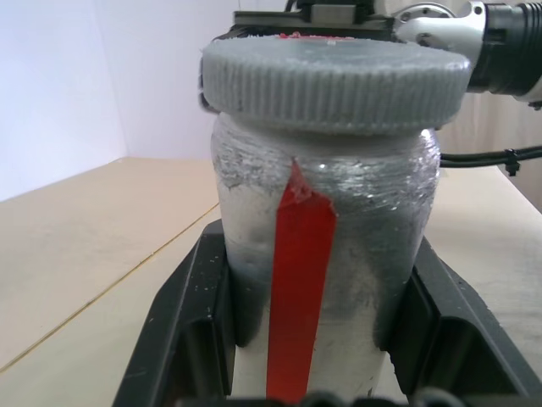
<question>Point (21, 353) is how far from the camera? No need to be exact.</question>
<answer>Roughly 21 cm.</answer>
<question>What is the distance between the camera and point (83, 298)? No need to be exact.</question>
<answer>Roughly 26 cm.</answer>
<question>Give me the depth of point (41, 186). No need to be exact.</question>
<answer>Roughly 57 cm.</answer>
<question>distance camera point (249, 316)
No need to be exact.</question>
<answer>Roughly 7 cm.</answer>
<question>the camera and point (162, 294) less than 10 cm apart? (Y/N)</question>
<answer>Y.</answer>
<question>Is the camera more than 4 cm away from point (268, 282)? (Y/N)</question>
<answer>Y.</answer>
